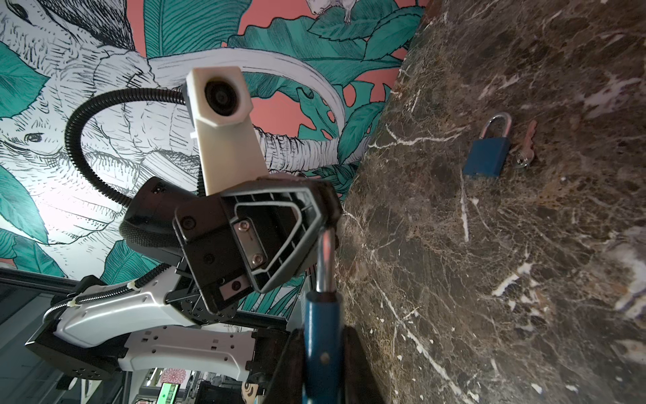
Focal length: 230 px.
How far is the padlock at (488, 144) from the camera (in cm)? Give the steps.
True span ≈ 3.2 cm
Edges: (476, 140), (507, 152)
Apparent span = √((507 − 476)² + (152 − 140)²) = 33 px
Depth = focal length × true span ÷ apparent span = 230 × 3.2 ÷ 33 = 22.3 cm
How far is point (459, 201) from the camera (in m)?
0.262
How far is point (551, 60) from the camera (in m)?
0.209
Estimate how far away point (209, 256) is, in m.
0.146
